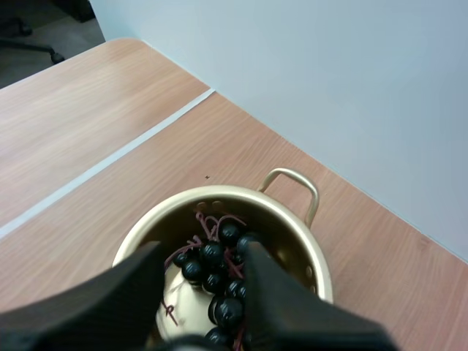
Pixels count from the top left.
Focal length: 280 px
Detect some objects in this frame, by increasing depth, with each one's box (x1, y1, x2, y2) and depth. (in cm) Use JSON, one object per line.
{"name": "gold metal pot", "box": [113, 168, 333, 303], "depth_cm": 24.7}
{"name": "black office chair", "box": [0, 18, 65, 64], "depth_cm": 168.8}

